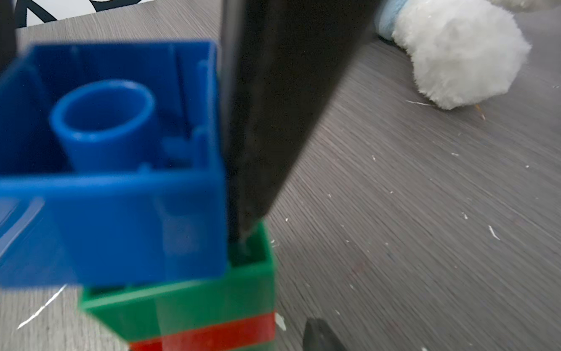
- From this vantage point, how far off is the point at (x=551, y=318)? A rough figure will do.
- about 15 centimeters
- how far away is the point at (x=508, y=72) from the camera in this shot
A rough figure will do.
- about 22 centimeters
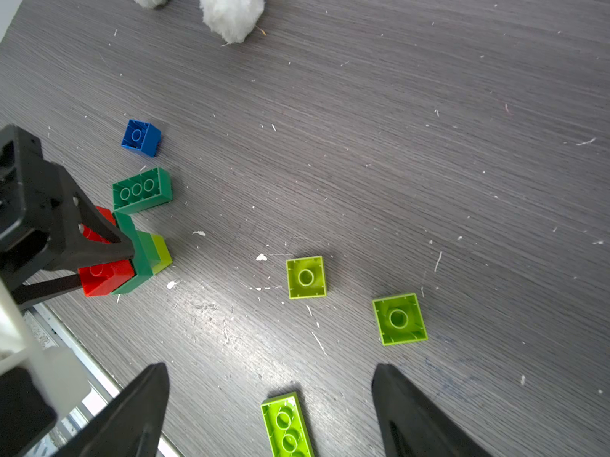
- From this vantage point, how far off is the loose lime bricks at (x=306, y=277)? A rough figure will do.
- about 23 centimeters
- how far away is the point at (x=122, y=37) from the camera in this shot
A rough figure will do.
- about 33 centimeters
